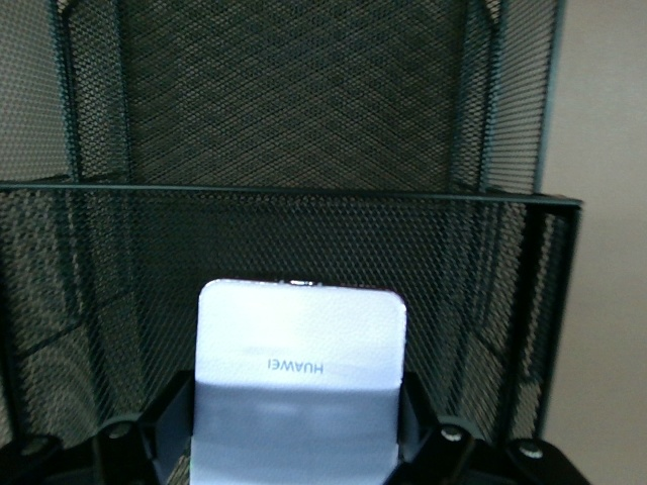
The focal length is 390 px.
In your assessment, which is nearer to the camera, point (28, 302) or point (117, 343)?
point (28, 302)

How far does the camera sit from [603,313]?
315mm

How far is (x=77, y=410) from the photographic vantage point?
23.6cm

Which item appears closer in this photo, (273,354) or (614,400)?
(273,354)

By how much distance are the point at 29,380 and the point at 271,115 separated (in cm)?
21.2

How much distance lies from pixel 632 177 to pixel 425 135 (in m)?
0.163

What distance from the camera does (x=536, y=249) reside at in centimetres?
16.9

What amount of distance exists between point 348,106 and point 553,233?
168 millimetres

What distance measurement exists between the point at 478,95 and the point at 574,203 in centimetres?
11.5

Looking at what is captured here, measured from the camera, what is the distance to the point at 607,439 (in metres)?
0.339

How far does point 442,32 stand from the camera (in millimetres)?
267

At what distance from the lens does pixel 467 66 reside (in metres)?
0.257

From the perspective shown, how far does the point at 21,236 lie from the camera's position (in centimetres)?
18.4

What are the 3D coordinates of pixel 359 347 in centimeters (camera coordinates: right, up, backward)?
(1.2, -3.6, -13.6)

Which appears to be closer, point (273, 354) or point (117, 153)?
point (273, 354)

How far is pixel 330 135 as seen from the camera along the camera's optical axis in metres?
0.281

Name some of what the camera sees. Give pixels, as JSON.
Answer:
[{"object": "mesh tray wall", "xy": [302, 120]}]

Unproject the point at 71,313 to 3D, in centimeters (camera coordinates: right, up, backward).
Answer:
(-14.9, -4.1, -22.6)
